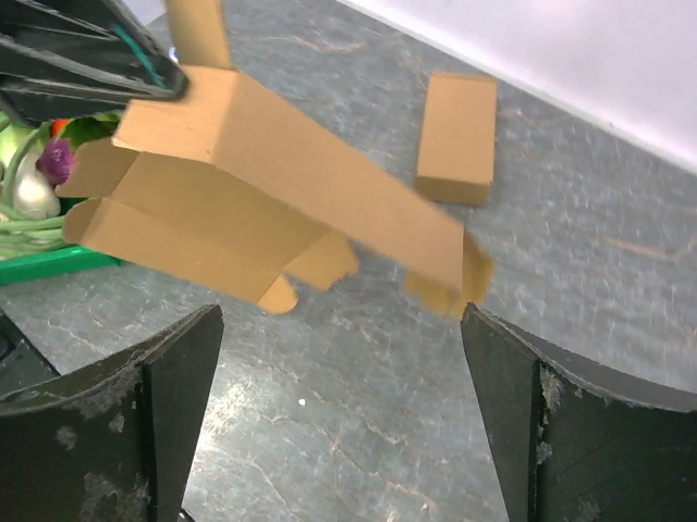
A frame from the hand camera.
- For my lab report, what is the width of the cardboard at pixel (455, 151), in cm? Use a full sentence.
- From the image, the width of the cardboard at pixel (455, 151) is estimated at 9.0 centimeters.
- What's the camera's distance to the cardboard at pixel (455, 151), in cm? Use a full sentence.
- In camera coordinates, the cardboard at pixel (455, 151) has a depth of 52.8 centimeters.
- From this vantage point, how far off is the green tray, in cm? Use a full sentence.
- Measured from the camera, the green tray is 49.6 centimeters away.
